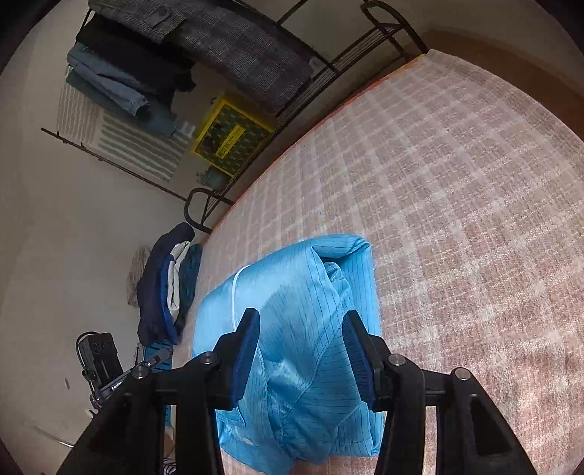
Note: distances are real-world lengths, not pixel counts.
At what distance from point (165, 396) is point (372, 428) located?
0.16 meters

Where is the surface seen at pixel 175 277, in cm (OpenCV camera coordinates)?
(-35.1, 11.6, 63.3)

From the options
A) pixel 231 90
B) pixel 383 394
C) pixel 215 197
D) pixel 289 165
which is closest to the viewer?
pixel 383 394

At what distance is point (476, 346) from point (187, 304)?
0.70 m

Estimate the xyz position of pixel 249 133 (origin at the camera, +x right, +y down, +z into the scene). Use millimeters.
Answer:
(-185, -449, 928)

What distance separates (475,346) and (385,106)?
13.90 inches

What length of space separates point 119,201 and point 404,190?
7.387 ft

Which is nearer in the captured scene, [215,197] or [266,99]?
[266,99]

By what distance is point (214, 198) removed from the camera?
4.546 feet

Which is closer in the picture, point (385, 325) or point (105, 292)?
point (385, 325)

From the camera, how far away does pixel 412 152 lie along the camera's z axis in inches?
9.38

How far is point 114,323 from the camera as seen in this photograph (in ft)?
6.62

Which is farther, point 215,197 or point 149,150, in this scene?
point 215,197

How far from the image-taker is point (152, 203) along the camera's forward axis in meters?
1.76

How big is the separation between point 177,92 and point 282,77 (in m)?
0.61

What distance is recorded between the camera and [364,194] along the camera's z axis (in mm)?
269

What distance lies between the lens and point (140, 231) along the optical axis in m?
2.03

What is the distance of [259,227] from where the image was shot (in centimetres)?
44.6

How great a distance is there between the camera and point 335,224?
0.29 m

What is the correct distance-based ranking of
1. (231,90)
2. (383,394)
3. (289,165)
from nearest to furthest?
(383,394), (289,165), (231,90)

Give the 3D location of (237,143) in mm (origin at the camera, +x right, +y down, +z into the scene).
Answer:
(-244, -419, 963)

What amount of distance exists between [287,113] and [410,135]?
2.838 feet

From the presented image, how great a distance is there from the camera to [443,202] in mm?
187
